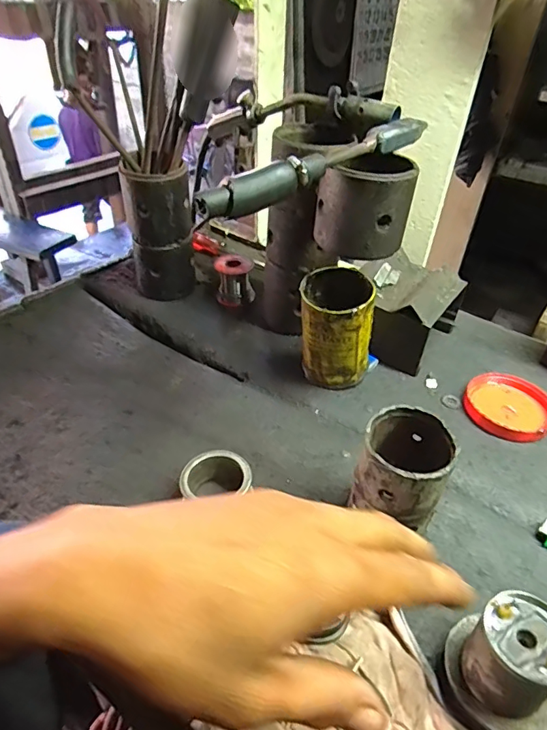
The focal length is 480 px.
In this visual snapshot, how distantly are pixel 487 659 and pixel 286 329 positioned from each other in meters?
0.42

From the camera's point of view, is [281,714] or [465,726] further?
[465,726]

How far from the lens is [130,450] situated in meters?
0.48

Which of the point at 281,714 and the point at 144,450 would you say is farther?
the point at 144,450

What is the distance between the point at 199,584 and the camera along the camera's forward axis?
6.39 inches

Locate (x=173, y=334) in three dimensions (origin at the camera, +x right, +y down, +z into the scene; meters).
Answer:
(-0.132, -0.040, 0.636)

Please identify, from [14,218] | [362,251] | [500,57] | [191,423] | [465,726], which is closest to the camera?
[465,726]

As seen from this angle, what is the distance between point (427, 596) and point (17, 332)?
0.58 meters

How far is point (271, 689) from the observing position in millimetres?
170

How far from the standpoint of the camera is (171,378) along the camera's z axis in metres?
0.56

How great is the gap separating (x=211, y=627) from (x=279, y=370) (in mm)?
423

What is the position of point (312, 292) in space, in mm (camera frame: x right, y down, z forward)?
(43, -79, 529)

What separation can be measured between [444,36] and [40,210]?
2451mm

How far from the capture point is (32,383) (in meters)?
0.55

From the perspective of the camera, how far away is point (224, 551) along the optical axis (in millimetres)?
173

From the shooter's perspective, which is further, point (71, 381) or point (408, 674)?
point (71, 381)

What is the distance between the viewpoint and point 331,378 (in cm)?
53.4

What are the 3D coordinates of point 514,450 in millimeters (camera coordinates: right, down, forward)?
(243, 87, 488)

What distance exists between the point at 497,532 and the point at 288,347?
12.06 inches

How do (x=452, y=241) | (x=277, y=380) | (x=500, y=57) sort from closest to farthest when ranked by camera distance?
(x=277, y=380) < (x=500, y=57) < (x=452, y=241)

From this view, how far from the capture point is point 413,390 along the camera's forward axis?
55.2 centimetres

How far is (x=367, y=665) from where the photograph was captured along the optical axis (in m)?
0.32

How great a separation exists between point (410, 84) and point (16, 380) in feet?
2.17
